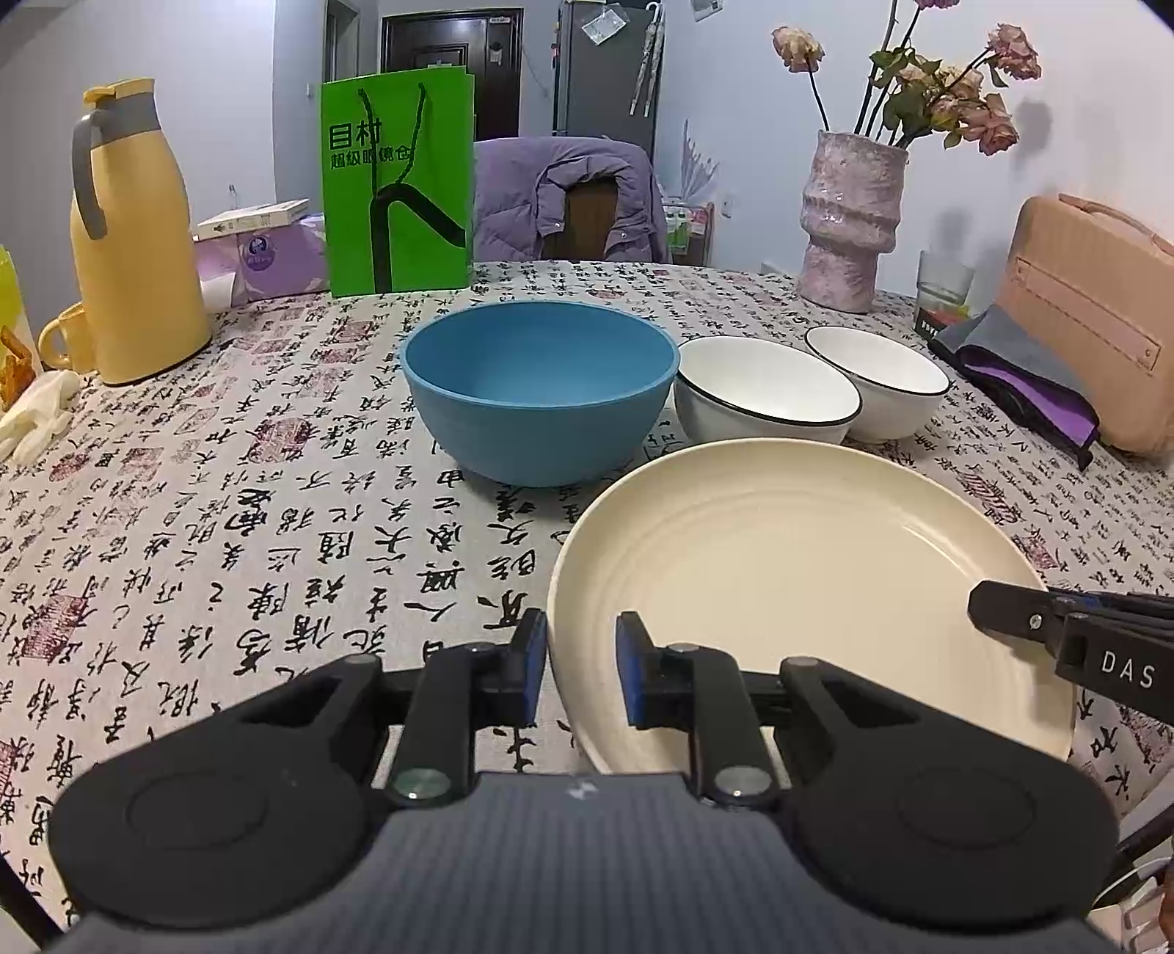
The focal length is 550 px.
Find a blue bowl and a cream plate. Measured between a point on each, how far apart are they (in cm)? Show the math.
Blue bowl: at (552, 425), depth: about 24.0 cm
Cream plate: at (764, 551), depth: about 22.0 cm
Gap in the image plane: about 10.4 cm
Depth gap = 24.0 - 22.0 = 2.0 cm
Total distance = sqrt(gap in the image plane^2 + depth gap^2) = sqrt(10.4^2 + 2.0^2) = 10.6 cm
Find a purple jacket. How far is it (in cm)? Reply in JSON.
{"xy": [523, 177], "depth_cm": 113.8}
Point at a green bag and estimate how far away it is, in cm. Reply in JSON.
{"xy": [397, 133], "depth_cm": 49.7}
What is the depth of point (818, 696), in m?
0.078
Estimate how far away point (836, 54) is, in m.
0.983
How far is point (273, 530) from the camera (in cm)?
26.3
